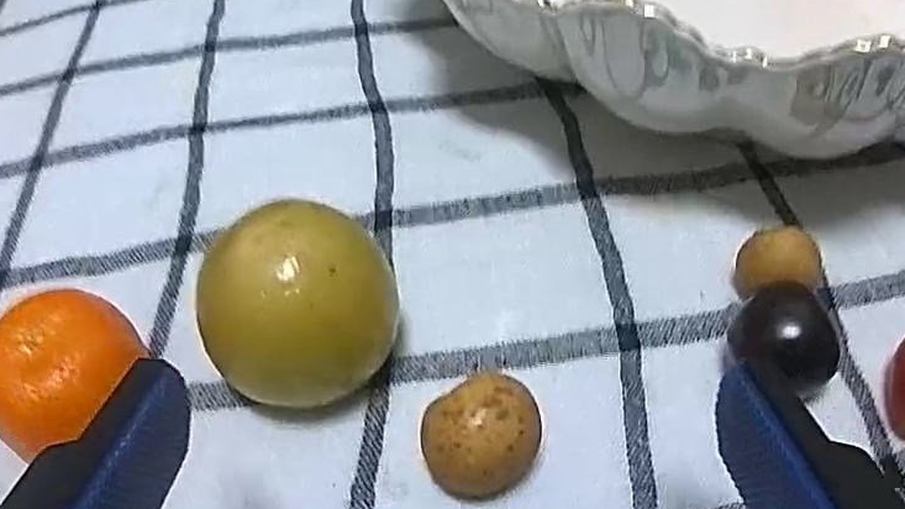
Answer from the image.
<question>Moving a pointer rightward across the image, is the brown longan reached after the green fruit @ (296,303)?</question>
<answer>yes</answer>
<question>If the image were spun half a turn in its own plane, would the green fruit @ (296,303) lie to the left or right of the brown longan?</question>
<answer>right</answer>
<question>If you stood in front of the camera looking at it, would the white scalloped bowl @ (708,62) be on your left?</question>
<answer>yes</answer>
